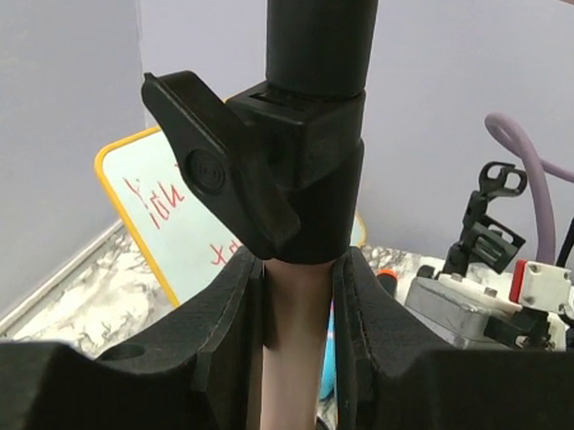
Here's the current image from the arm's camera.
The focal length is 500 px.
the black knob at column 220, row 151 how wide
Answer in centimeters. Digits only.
1.6
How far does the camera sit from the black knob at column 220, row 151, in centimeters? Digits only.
8.2
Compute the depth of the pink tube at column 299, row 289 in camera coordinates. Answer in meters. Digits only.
0.122
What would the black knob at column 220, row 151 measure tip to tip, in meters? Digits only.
0.038
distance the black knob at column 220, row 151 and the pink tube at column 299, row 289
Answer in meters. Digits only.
0.051
